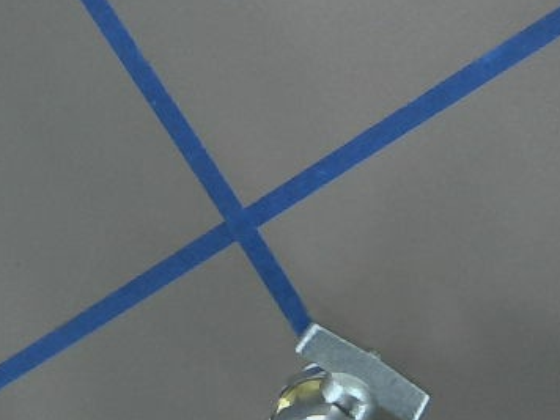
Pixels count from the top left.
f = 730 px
Taking depth into account, what's the distance between the point at [131, 112] and the point at [387, 276]?

About 0.132 m.

The point at [131, 112] is how far from the camera?

About 0.317 m.

Length of the straight line joining the point at [180, 279] and the point at [416, 77]?

About 0.134 m.

Distance of the point at [309, 36] relative to the point at [326, 62]?

About 0.013 m.

